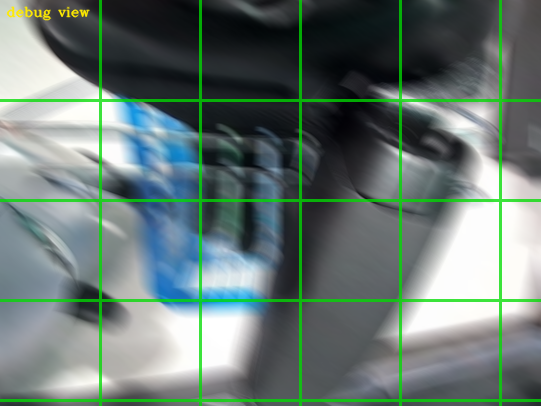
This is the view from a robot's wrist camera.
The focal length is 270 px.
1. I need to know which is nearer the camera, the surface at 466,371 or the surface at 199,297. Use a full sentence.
When the surface at 466,371 and the surface at 199,297 are compared by distance to the camera, the closer is the surface at 199,297.
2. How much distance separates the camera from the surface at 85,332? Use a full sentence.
Relative to the camera, the surface at 85,332 sits at a depth of 20.9 inches.
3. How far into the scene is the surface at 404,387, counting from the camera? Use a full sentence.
From where the picture was taken, the surface at 404,387 is about 23.2 inches away.
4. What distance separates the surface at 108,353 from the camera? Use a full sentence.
Judging by eye, the surface at 108,353 is 21.6 inches from the camera.
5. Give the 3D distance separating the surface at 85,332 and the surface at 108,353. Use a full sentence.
A straight line from the surface at 85,332 to the surface at 108,353 would be 2.5 inches long.
